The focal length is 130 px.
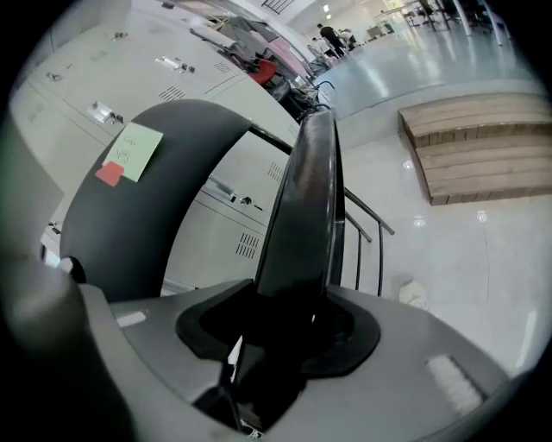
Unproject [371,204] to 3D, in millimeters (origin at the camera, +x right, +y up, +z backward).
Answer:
(593, 86, -727)

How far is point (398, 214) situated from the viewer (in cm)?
57.1

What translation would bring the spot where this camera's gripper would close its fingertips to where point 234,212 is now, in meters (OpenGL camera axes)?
(-0.121, 0.067, -0.258)

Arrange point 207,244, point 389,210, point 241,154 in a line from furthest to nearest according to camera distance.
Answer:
1. point 389,210
2. point 241,154
3. point 207,244

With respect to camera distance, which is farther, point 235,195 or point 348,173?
point 348,173

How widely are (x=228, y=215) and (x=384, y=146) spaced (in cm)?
120.7

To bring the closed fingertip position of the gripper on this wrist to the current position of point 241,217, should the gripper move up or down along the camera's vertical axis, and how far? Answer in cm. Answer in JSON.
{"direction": "up", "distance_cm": 5.2}

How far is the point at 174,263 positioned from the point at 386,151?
4.358 feet

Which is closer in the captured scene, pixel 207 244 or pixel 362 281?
pixel 207 244

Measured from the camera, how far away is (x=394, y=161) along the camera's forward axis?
68.5 cm

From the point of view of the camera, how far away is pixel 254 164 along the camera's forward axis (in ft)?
1.370

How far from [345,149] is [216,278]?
138.0 cm

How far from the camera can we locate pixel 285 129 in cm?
53.7

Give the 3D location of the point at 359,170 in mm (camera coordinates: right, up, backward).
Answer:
(635, 370, -896)

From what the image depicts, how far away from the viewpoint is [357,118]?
774mm

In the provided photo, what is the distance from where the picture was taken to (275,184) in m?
0.474

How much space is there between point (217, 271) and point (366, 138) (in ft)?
4.454

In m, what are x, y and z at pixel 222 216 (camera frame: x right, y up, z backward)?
(-0.155, 0.004, -0.340)

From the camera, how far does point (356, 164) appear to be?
93.7 centimetres

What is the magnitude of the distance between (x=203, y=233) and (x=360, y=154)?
1.243 m

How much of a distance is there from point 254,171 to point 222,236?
0.235 metres

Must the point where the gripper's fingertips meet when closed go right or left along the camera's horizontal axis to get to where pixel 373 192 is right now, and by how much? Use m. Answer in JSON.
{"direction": "right", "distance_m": 0.636}

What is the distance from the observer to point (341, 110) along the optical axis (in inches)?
35.39

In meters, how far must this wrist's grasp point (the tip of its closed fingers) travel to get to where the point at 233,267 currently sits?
0.286

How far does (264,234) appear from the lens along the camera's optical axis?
428mm

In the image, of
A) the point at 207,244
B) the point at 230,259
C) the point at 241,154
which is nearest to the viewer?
the point at 207,244
